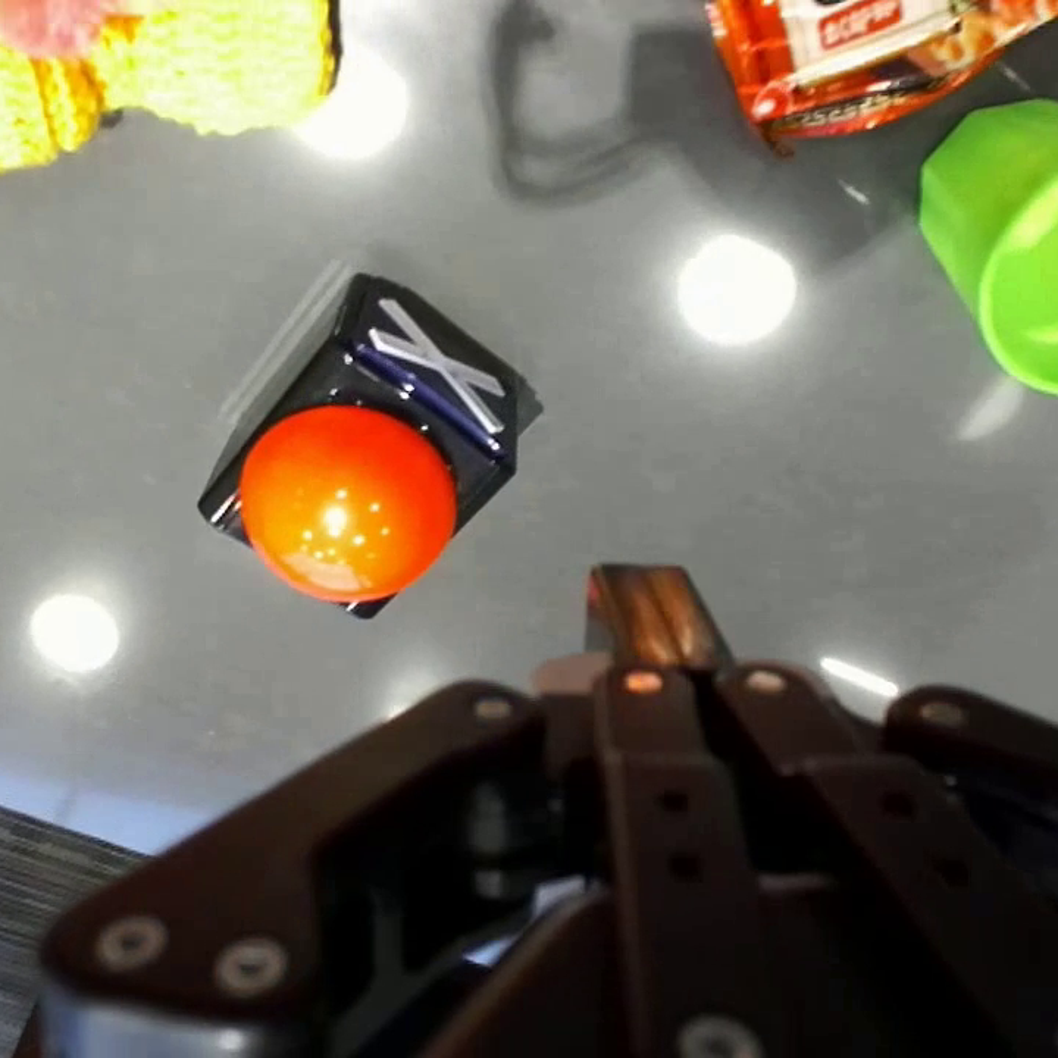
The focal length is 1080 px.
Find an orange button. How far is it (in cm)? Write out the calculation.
Location: (344, 490)
Edge pixels: (241, 504), (454, 504)
Span in the image = 454 - 241 = 213 px
Real span ~ 8.6 cm
Distance = focal length * real span / span in the image = 1080 * 8.6 / 213 = 43.6 cm
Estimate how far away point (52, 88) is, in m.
0.403
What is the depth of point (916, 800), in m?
0.098
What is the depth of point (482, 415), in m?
0.446
